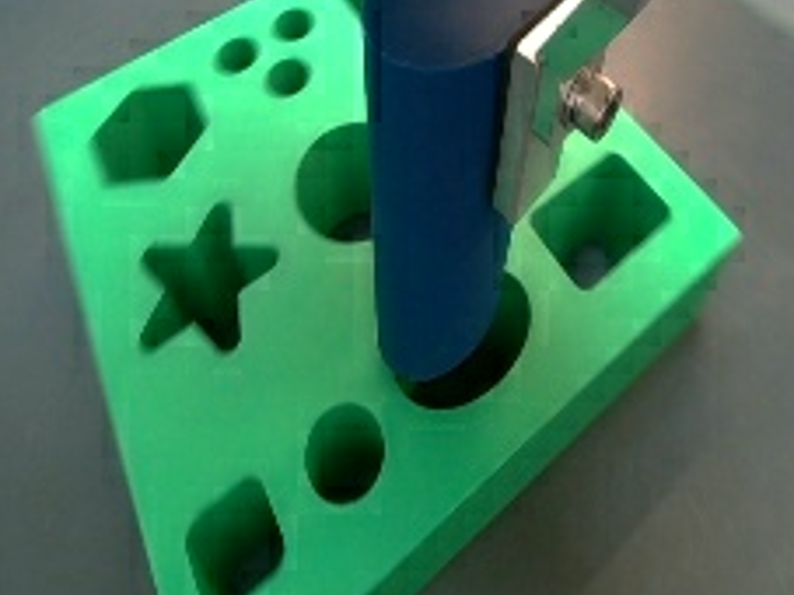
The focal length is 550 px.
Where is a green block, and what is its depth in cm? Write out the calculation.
Pixel: (211, 190)
Opposite edges: (100, 82), (507, 501)
Span in the image = √((507 - 100)² + (501 - 82)²) = 584 px
Physical span ≈ 24.3 cm
Depth = focal length · physical span / span in the image = 550 · 24.3 / 584 = 22.9 cm
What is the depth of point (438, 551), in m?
0.19
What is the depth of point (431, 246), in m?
0.14
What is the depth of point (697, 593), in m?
0.21
